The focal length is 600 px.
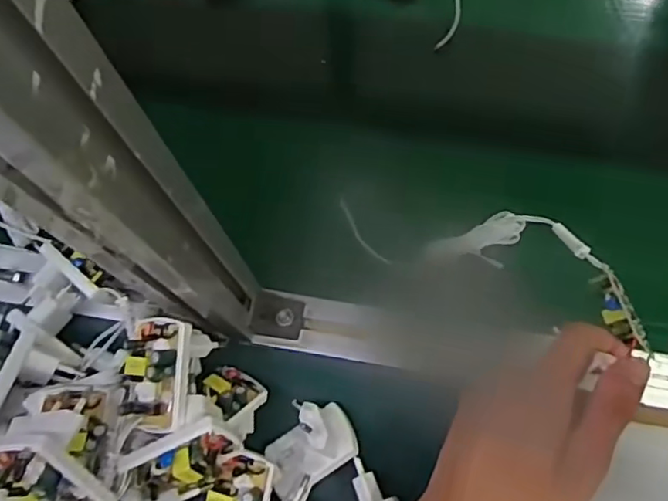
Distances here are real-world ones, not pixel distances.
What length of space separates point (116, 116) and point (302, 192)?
479mm

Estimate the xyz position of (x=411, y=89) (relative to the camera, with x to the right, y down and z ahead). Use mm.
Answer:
(92, -192, 698)

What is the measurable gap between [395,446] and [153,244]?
260 millimetres

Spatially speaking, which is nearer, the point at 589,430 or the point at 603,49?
the point at 589,430

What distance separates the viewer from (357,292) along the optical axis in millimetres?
728

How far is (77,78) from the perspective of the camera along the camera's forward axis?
0.171m

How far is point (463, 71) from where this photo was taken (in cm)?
70.7

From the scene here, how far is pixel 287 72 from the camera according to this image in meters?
0.620

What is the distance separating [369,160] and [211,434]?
0.436 metres

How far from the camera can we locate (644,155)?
2.428 feet

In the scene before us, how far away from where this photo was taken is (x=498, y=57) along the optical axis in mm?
709

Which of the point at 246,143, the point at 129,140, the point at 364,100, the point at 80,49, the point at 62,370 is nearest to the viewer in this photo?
the point at 80,49

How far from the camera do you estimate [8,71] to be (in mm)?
142

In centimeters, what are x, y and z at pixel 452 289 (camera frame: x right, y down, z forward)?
(15.2, 4.8, 76.4)

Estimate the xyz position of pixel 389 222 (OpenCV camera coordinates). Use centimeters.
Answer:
(6.9, -3.6, 73.7)

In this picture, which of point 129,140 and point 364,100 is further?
point 364,100

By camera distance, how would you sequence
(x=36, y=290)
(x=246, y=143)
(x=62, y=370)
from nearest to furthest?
(x=62, y=370) → (x=36, y=290) → (x=246, y=143)

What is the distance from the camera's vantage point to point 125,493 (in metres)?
0.340

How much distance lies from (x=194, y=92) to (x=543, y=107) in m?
0.437

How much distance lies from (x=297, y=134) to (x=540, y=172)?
1.075 ft

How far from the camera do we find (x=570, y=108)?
0.741 m

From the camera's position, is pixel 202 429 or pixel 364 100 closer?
pixel 202 429

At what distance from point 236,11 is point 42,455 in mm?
417
